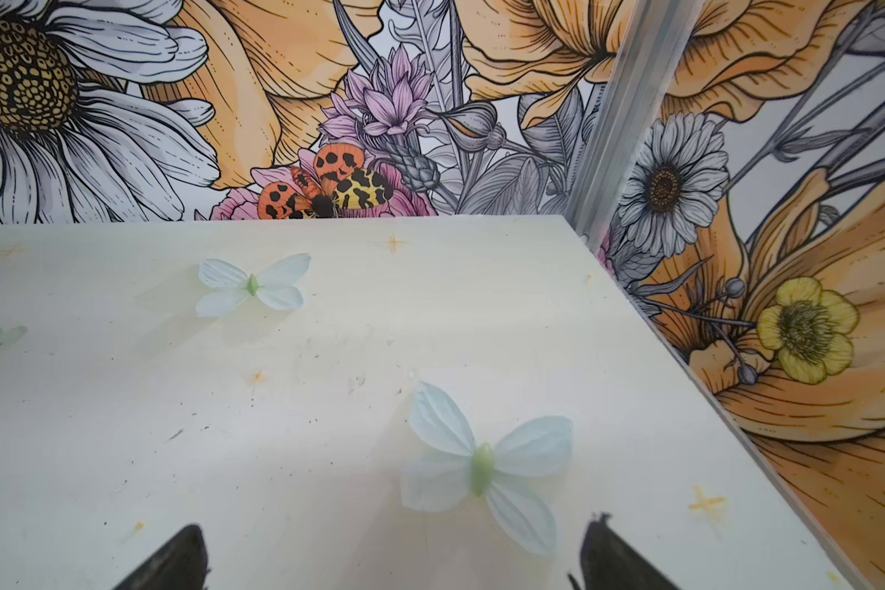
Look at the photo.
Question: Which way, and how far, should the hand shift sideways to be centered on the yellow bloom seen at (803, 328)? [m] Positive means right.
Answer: 0.277

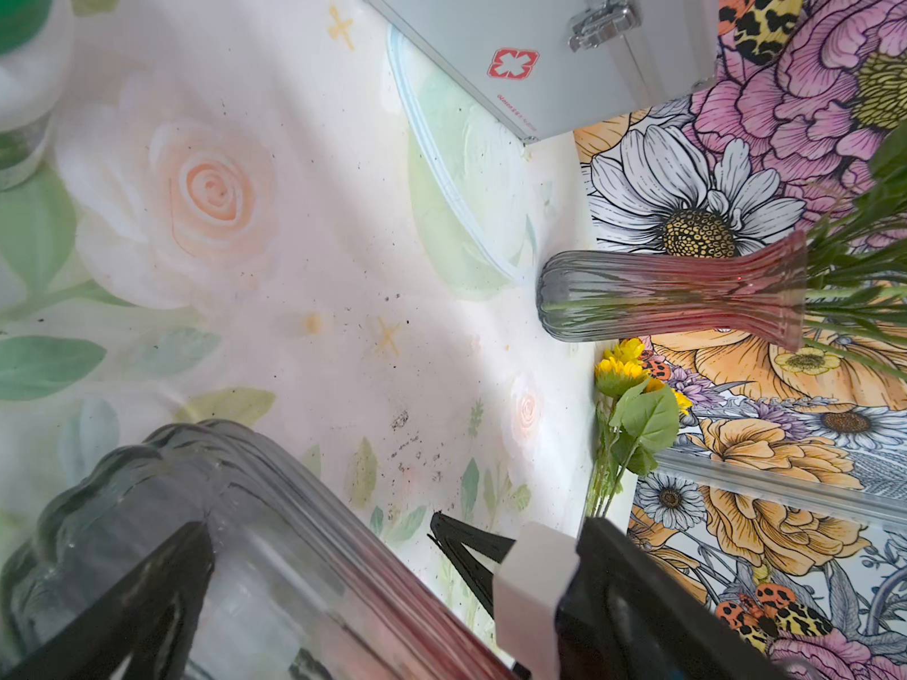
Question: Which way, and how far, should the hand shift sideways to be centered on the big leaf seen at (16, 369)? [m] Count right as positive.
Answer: -0.136

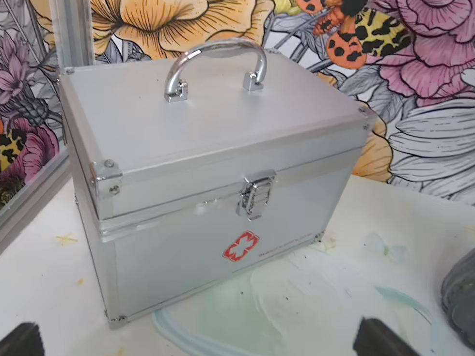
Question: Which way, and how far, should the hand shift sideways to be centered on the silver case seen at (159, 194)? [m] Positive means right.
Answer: -0.028

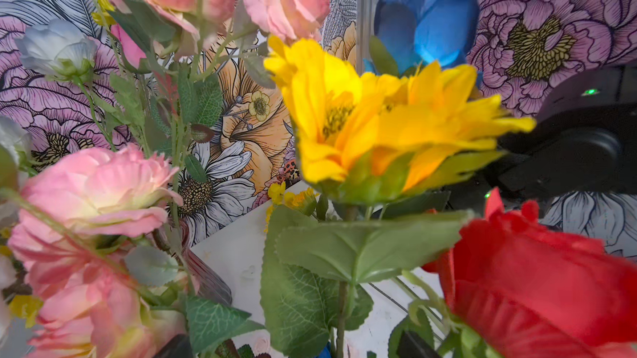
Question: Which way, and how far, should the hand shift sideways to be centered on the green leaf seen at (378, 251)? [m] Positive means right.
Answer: 0.028

